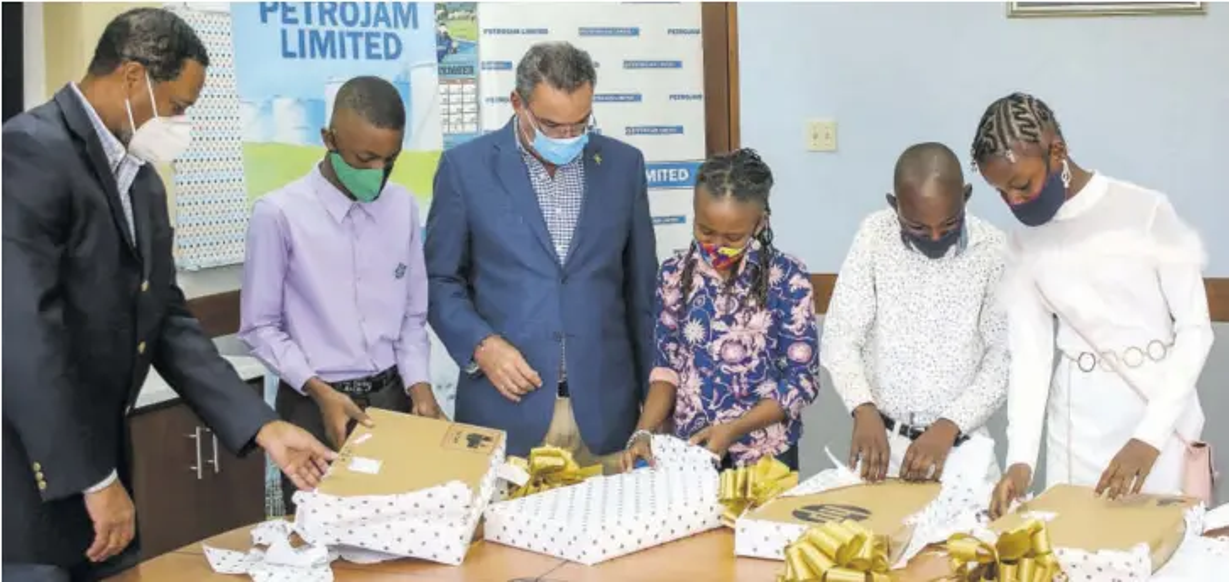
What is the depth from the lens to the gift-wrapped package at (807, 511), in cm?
223.4
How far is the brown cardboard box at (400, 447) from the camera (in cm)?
236.9
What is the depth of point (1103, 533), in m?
2.13
